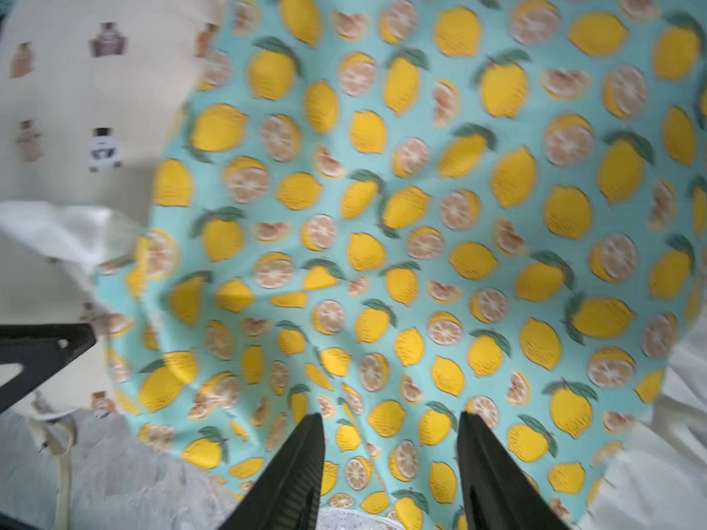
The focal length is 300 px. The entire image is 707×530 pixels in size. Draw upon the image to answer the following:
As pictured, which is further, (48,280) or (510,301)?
(48,280)

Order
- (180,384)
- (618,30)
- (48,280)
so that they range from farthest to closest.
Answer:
1. (48,280)
2. (180,384)
3. (618,30)

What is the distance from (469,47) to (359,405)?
0.199m

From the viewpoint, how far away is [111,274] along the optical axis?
0.176 metres

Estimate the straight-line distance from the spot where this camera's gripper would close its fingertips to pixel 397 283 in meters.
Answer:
0.096

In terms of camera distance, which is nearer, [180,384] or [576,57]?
[576,57]

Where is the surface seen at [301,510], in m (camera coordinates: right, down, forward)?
(-0.014, 0.062, 0.083)

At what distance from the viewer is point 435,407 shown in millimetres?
181

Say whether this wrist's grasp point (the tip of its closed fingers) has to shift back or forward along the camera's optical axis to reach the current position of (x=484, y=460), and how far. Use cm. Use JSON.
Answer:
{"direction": "back", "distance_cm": 2.3}

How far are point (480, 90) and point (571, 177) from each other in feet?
0.199

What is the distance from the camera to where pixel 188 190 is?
16.0 centimetres

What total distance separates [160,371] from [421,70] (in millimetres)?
208

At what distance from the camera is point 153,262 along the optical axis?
0.539 ft

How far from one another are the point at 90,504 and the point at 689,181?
2.046ft

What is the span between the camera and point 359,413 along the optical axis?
0.193 m

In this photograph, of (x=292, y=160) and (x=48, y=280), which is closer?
(x=292, y=160)

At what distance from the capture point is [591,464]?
0.156m

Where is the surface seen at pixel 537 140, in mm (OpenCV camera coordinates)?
(92, -58, 141)

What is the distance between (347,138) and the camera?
6.63 inches

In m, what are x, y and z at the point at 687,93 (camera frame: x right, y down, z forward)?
(0.155, -0.074, 0.123)

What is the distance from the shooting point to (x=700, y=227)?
0.132 meters

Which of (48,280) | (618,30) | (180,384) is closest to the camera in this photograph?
(618,30)

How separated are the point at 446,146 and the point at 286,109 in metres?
0.087

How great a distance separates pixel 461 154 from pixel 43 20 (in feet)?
1.186

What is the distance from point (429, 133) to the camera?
6.17 inches

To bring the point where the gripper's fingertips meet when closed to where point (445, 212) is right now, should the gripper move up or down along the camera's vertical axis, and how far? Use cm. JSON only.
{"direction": "up", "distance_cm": 7.8}

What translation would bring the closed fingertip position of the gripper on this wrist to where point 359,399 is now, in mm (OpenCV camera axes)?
(-4, 31, 97)
